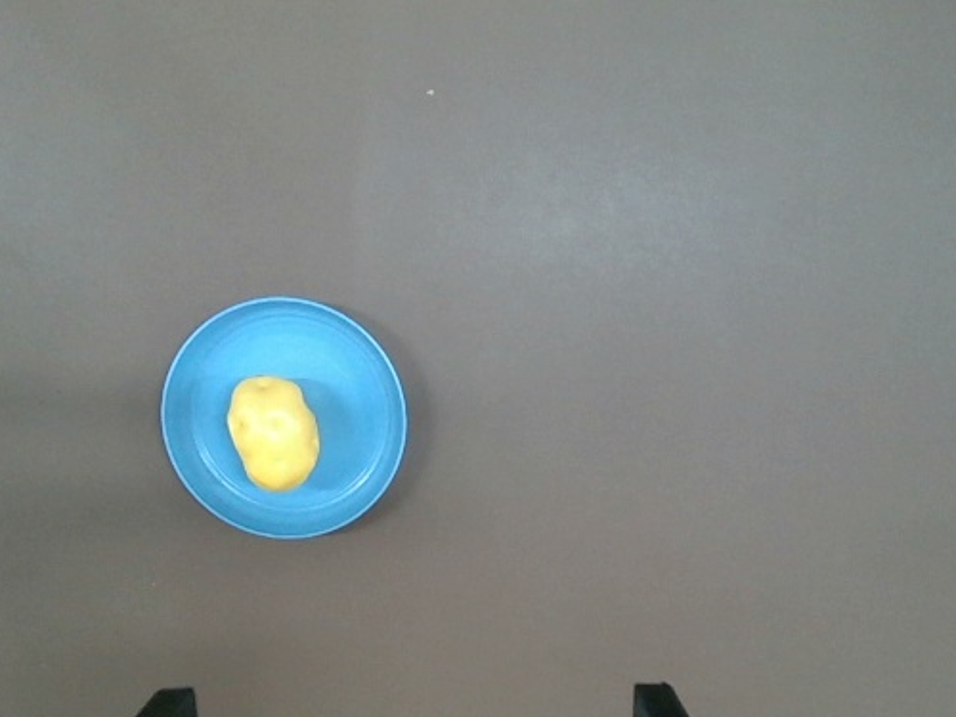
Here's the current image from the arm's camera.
Looking through the camera, the plate is about 60.5cm away.
The actual length of the potato is close to 9.0cm.
The span of the potato from edge to edge is 6.3cm.
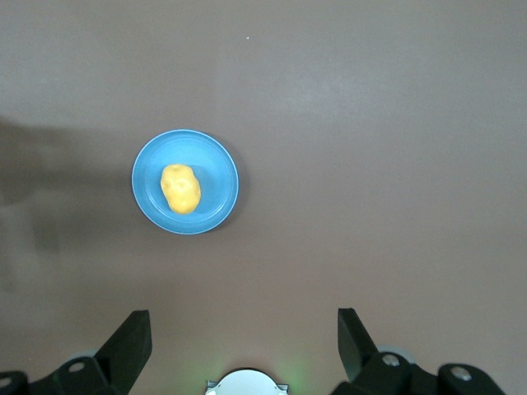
Looking through the camera, the potato is about 55.5cm away.
